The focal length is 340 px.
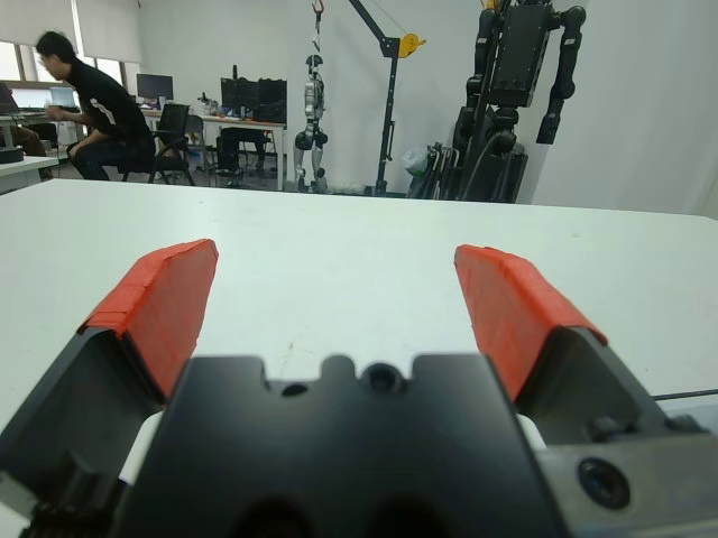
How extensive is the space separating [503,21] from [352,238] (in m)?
2.220

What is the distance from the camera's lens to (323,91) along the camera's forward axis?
12.148 feet

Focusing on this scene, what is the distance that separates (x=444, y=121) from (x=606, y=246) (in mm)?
3497

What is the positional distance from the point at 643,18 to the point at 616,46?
26.0cm

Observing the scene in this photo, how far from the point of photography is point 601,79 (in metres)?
2.645

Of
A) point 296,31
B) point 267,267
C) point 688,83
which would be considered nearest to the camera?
point 267,267

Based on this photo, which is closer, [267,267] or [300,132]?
[267,267]

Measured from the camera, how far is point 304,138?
3861 mm

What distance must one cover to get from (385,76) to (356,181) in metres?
1.097

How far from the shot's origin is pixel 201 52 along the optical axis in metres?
3.965

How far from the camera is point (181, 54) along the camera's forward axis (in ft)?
13.118

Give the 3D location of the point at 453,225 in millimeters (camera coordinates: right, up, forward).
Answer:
(189, 91, 548)

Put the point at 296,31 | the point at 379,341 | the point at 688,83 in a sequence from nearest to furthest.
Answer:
the point at 379,341 < the point at 688,83 < the point at 296,31

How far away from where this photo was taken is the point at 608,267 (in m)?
0.426

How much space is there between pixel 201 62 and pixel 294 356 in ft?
16.047

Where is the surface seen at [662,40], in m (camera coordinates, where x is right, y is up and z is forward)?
(2.509, 1.862, 2.455)

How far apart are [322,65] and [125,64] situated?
96.94 inches

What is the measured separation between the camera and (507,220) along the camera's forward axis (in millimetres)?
599

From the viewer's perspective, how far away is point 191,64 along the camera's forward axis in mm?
4032

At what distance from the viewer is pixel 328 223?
521 mm

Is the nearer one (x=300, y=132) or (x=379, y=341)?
(x=379, y=341)

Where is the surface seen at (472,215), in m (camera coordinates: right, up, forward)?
(0.245, 0.120, 0.610)
